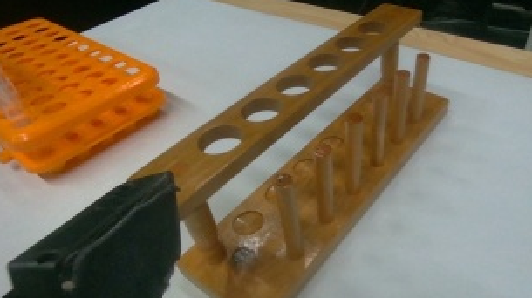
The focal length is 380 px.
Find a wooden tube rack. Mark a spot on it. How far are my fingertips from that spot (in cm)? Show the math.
Where the fingertips would meet: pixel (353, 187), depth ≈ 11.2 cm
Wooden tube rack: pixel (259, 253), depth ≈ 22.2 cm
Ahead = object depth - fingertip depth = 22.2 - 11.2 = 11.0 cm
Right of the fingertips ≈ -4.7 cm
Down from the fingertips ≈ 4.5 cm
Distance = √(ahead² + right² + down²) = √(11.0² + (-4.7)² + 4.5²) = 12.8 cm
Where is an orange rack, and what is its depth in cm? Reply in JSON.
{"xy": [91, 94], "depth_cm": 31.5}
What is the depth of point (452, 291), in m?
0.211
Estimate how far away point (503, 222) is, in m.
0.243
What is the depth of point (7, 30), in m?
0.421
